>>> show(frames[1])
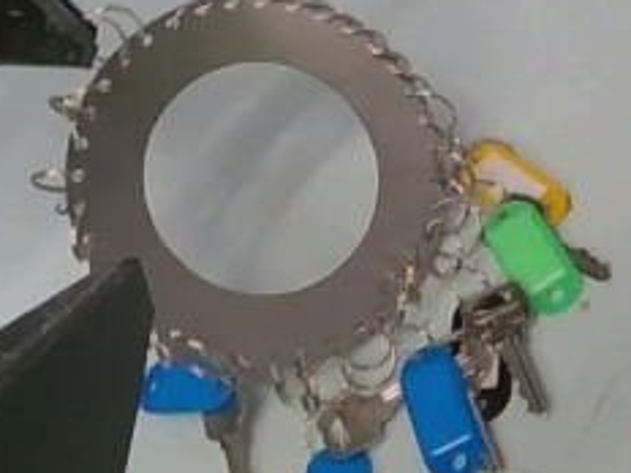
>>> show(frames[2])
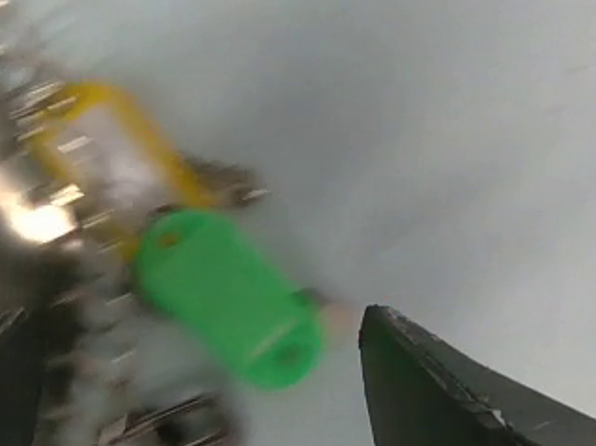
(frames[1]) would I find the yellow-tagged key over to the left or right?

right

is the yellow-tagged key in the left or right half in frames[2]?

left

